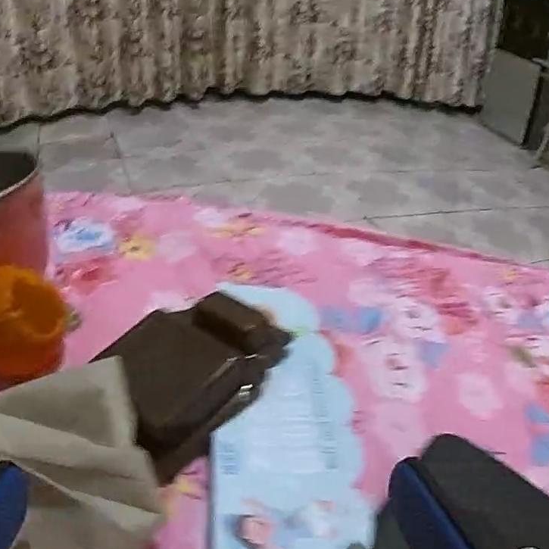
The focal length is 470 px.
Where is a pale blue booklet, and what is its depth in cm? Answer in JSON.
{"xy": [288, 438], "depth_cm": 16.4}
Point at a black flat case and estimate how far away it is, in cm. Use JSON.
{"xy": [506, 513], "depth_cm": 12.8}
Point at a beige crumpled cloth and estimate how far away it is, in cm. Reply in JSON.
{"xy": [67, 444], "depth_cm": 13.1}
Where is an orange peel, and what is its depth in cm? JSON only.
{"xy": [14, 323], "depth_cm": 17.4}
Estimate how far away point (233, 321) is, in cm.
19.0
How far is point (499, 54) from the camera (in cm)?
190.9
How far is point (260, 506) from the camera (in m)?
0.142
